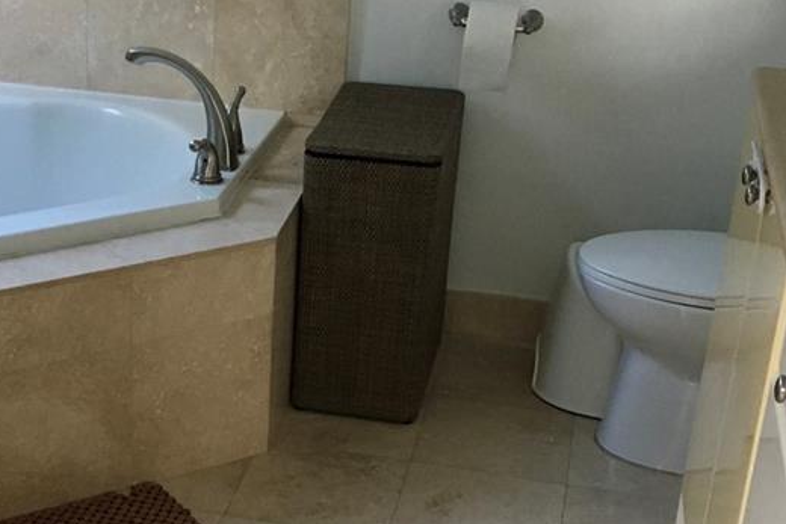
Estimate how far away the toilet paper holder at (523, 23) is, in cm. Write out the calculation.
Opposite edges: (447, 15), (544, 24)
True size ≈ 20.5 cm
Apparent size = √((544 − 447)² + (24 − 15)²) = 97 px
Focal length ≈ 1520 px
Distance from the camera = focal length × true size ÷ apparent size = 1520 × 20.5 ÷ 97 = 321.2 cm
